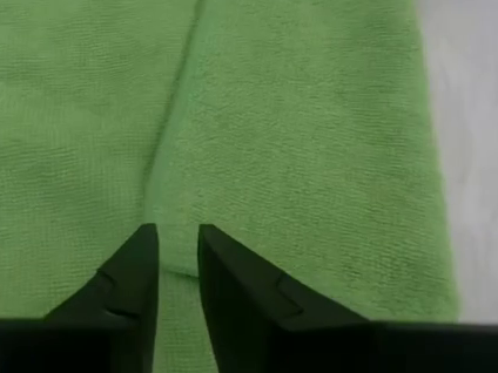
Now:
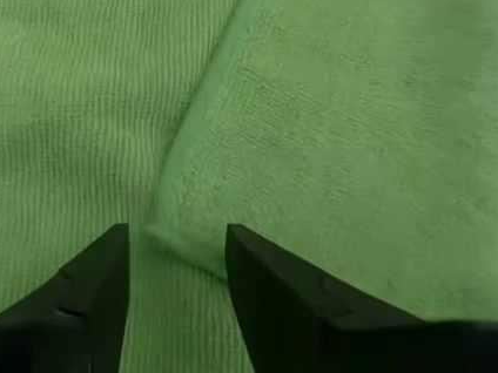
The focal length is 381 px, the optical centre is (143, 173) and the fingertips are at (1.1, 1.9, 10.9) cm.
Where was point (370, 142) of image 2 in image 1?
[316, 147]
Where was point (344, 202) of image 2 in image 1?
[301, 202]
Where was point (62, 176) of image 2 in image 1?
[60, 207]
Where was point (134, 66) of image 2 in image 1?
[106, 108]
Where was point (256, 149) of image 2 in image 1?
[222, 168]
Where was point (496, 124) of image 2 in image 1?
[415, 119]
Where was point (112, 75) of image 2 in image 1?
[88, 118]
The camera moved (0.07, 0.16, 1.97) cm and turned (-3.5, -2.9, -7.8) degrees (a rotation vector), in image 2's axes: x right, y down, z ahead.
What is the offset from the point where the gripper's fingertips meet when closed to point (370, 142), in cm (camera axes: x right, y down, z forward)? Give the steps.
Match in image 1: (316, 147)
Lens distortion: small
Corrected for the turn = (316, 147) rotated by (3.5, 2.9, 7.8) degrees = (344, 148)
Parallax in x = 344 - 370 = -26 px
Pixels from centre = 344 - 143 = 201 px
Depth = (focal length * move right - pixels from centre * move ahead) / parallax = (381 * 0.07 - 201 * 1.97) / (-26) = (26.67 - 395.97) / (-26) = -369.3 / (-26) = 14.2 cm
Right of the camera = (x - centre x) * depth / focal length = (370 - 143) * 14.2 / 381 = 8.5 cm
Down from the camera = (y - centre y) * depth / focal length = (142 - 173) * 14.2 / 381 = -1.2 cm
Offset = (right, down, depth) - fingertips = (8.5, -1.2, 14.2) - (1.1, 1.9, 10.9) = (7.4, -3.1, 3.3) cm
Between the fingers? no
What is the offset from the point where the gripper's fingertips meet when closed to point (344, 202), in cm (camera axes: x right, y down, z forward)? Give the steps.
Match in image 1: (301, 202)
Lens distortion: small
Corrected for the turn = (301, 202) rotated by (3.5, 2.9, 7.8) degrees = (319, 202)
Parallax in x = 319 - 344 = -25 px
Pixels from centre = 319 - 143 = 176 px
Depth = (focal length * move right - pixels from centre * move ahead) / parallax = (381 * 0.07 - 176 * 1.97) / (-25) = (26.67 - 346.72) / (-25) = -320.05 / (-25) = 12.8 cm
Right of the camera = (x - centre x) * depth / focal length = (344 - 143) * 12.8 / 381 = 6.8 cm
Down from the camera = (y - centre y) * depth / focal length = (202 - 173) * 12.8 / 381 = 1.0 cm
Offset = (right, down, depth) - fingertips = (6.8, 1.0, 12.8) - (1.1, 1.9, 10.9) = (5.7, -0.9, 1.9) cm
Between the fingers? no
